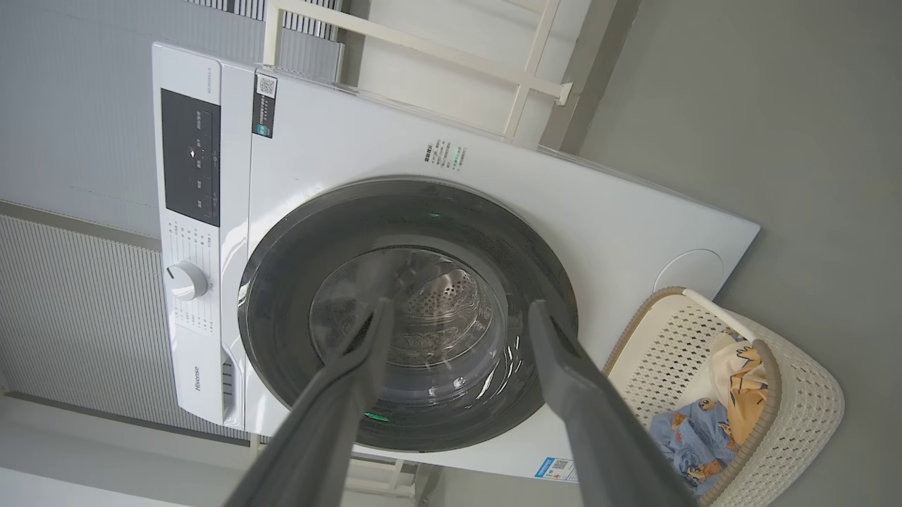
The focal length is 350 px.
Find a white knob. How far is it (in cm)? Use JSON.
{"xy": [186, 280], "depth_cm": 46.4}
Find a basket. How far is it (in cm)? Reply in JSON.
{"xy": [656, 368], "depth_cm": 52.8}
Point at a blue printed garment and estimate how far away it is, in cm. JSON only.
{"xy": [690, 432], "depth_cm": 45.0}
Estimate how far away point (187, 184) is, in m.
0.42
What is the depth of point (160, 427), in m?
1.71
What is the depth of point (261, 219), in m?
0.43
